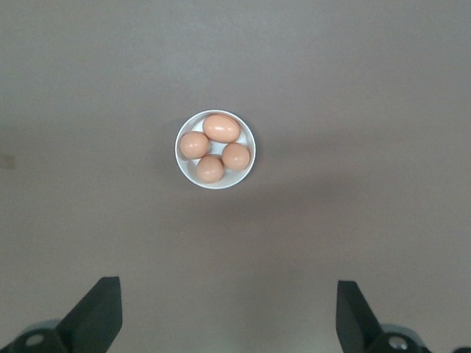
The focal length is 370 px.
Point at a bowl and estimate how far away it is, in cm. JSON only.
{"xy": [231, 177], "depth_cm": 56.4}
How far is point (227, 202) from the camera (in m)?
0.612
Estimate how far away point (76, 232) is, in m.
0.614
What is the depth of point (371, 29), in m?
0.566
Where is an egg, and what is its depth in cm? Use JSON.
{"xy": [221, 128], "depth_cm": 54.4}
